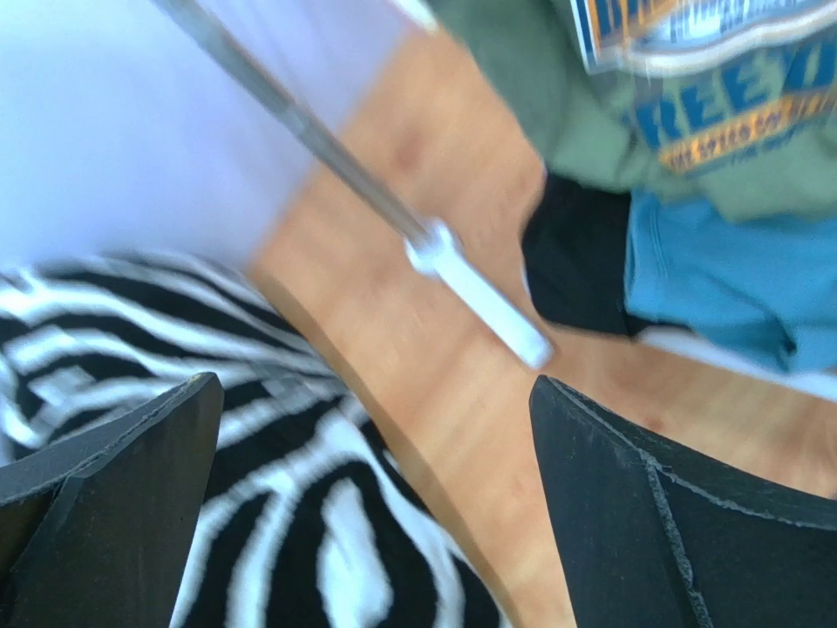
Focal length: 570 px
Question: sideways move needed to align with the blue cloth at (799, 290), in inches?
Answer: right 8.8

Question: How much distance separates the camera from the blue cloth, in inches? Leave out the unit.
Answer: 11.8

